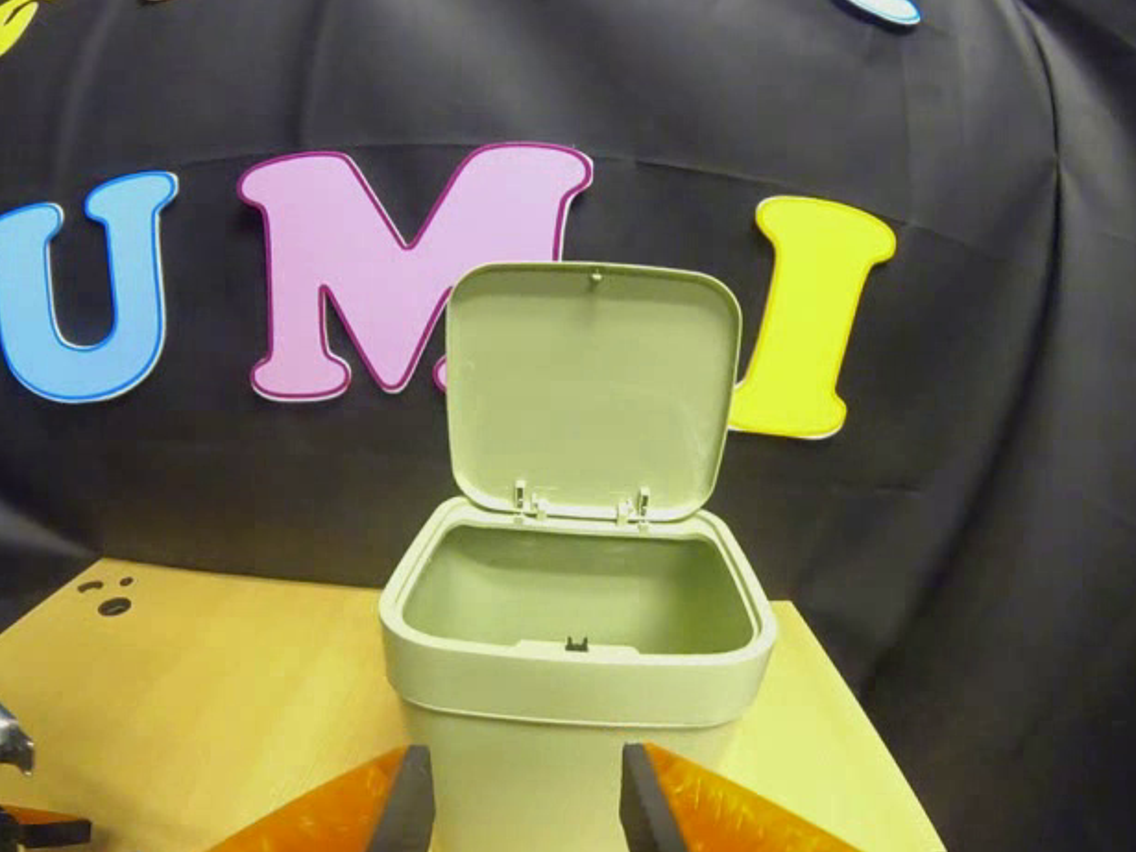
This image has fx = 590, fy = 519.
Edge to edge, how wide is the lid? 7.5 in
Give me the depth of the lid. 14.5 in
